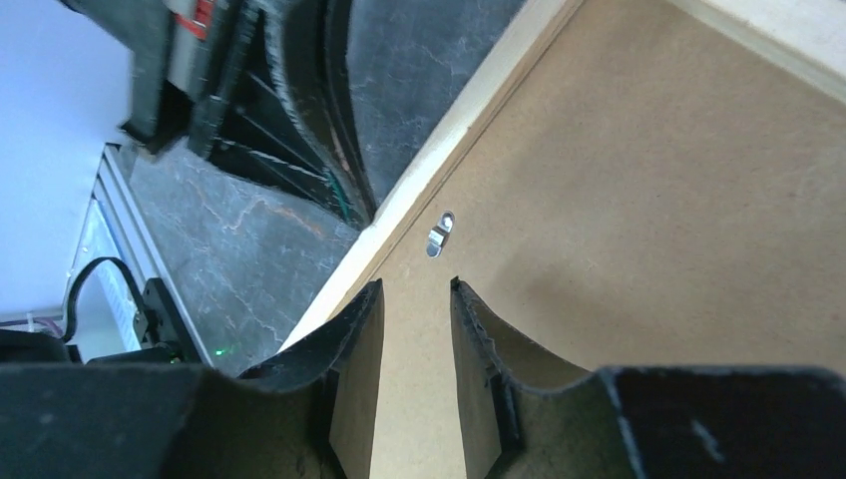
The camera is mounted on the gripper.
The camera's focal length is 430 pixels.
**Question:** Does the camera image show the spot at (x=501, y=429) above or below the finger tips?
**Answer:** Below

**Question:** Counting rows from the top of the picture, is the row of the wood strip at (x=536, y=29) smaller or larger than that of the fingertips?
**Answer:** Smaller

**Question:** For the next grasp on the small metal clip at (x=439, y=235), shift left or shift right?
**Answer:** Right

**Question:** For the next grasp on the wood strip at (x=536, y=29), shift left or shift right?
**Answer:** Right

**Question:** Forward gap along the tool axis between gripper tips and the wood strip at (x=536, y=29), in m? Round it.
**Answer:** 0.09 meters

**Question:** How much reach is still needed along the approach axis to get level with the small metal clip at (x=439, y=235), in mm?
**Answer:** 53 millimeters

